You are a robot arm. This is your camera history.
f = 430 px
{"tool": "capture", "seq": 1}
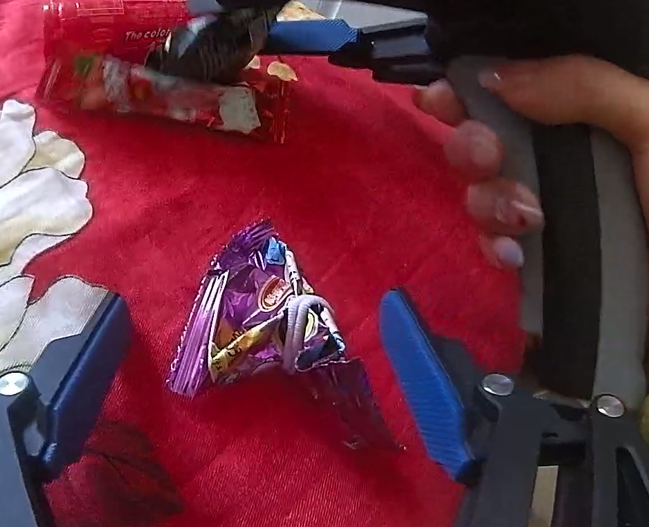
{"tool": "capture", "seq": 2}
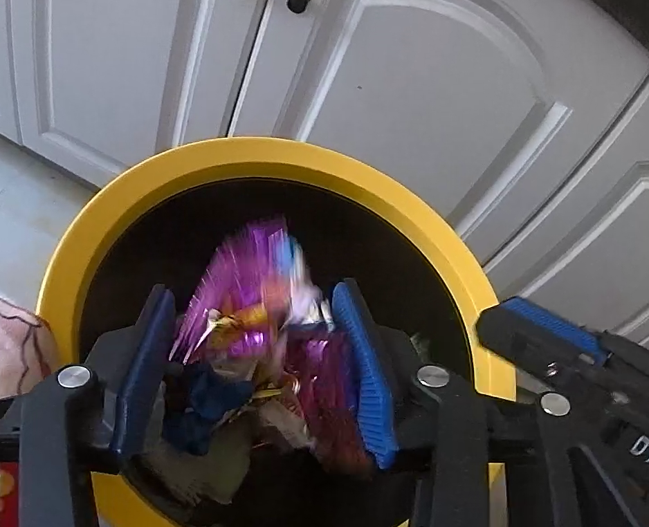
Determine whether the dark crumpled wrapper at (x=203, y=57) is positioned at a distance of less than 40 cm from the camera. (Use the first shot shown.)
Yes
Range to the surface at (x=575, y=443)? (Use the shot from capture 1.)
7.1 cm
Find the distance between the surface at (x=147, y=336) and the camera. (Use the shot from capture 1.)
11.6 cm
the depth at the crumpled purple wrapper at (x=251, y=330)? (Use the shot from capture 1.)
11.4 cm
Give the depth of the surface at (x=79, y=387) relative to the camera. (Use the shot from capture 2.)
7.1 cm
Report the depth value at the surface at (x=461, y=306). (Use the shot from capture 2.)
28.4 cm
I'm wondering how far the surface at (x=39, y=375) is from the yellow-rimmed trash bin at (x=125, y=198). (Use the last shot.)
12.9 cm
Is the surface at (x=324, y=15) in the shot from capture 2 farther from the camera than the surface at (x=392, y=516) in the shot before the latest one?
Yes
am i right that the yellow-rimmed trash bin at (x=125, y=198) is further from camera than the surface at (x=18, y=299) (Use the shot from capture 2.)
No
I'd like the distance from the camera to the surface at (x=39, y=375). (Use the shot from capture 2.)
11.2 cm
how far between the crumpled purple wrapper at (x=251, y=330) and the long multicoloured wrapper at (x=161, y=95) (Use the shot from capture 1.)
10.9 cm
